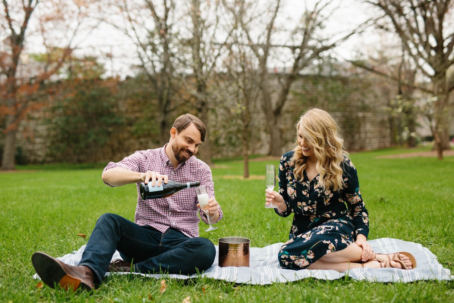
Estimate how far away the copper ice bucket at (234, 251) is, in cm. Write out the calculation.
Opposite edges: (218, 251), (249, 251)
Real size ≈ 26.5 cm
Size in pixels = 249 - 218 = 31 px
Focal length ≈ 350 px
Distance = focal length × real size / size in pixels = 350 × 26.5 / 31 = 299.2 cm
